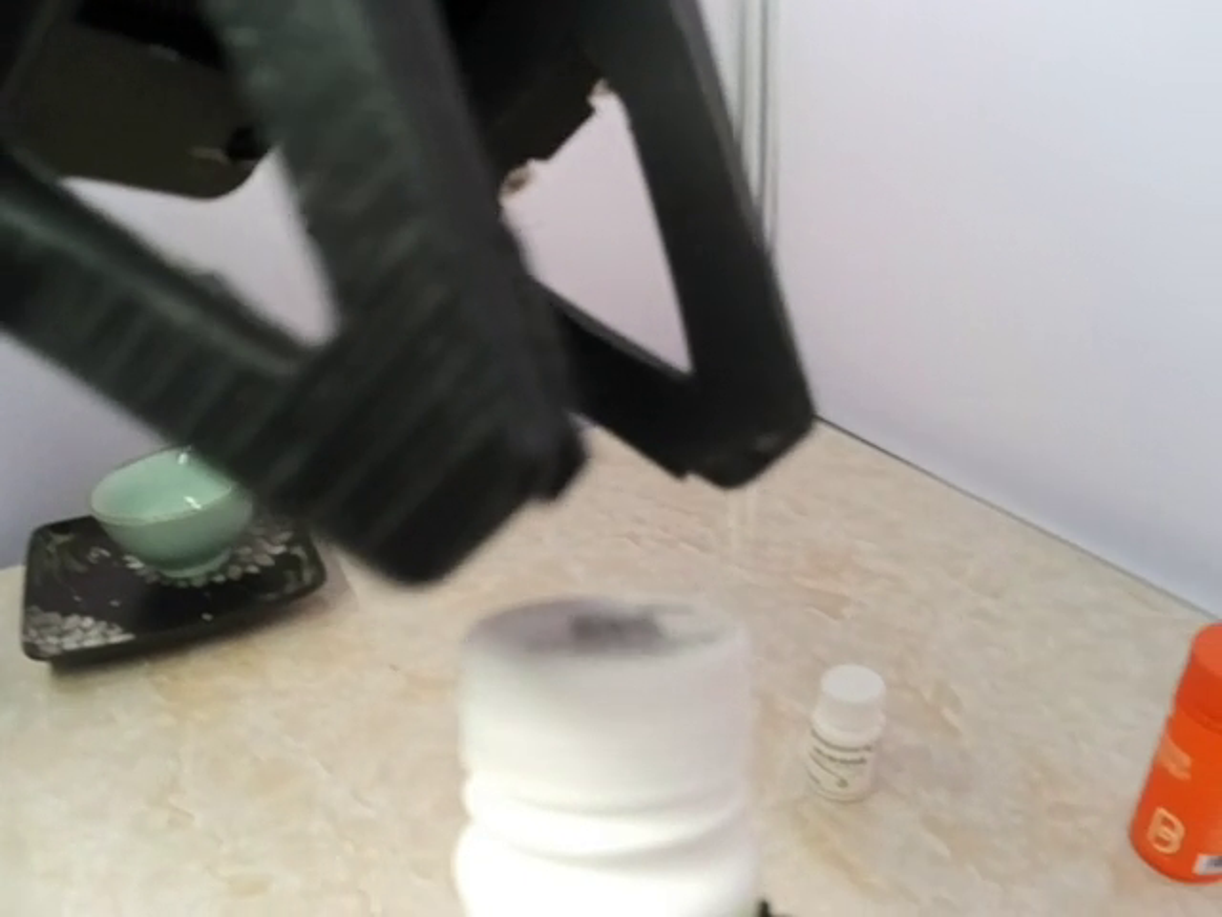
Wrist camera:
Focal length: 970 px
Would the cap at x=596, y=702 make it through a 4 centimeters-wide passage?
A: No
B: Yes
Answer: B
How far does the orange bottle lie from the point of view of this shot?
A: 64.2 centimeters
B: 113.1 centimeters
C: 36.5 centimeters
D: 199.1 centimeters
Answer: C
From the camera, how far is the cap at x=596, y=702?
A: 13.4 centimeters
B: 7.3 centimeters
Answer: B
